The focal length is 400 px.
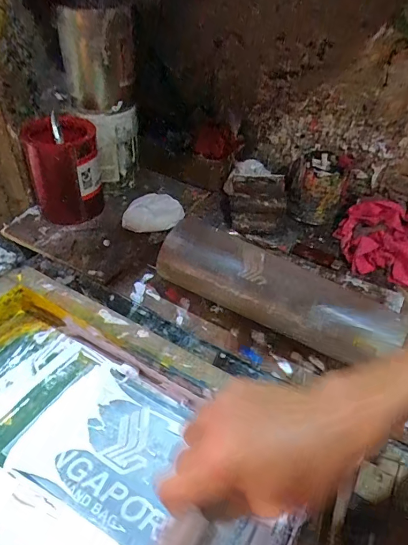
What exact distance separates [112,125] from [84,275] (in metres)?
0.241

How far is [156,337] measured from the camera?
1.479 feet

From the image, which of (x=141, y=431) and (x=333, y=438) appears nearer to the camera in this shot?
(x=333, y=438)

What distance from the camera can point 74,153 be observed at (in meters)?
0.630

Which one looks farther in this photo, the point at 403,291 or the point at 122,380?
the point at 403,291

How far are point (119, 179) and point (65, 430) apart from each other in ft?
1.399

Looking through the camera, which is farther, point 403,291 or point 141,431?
point 403,291

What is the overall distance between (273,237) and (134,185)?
0.852 ft

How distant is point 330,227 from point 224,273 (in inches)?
9.62

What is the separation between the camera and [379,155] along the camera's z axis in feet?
2.134

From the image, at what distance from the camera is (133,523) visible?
13.89 inches

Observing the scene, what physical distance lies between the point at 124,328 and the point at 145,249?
0.184 m

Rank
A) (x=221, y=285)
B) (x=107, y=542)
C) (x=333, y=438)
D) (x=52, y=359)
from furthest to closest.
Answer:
(x=221, y=285) → (x=52, y=359) → (x=107, y=542) → (x=333, y=438)

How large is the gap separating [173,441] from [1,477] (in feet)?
0.529

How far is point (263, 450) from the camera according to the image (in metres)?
0.241

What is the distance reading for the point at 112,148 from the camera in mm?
652

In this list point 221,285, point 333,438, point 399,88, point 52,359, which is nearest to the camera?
point 333,438

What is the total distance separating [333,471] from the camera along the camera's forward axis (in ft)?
0.795

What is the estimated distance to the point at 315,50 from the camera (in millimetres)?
565

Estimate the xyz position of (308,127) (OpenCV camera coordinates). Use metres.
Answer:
(0.174, -0.242, 0.673)

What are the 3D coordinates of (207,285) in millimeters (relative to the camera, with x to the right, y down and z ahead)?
(5, 17, 522)

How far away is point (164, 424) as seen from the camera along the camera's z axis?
0.419 m

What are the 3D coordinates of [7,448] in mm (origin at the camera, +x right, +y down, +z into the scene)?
(-191, 171, 391)
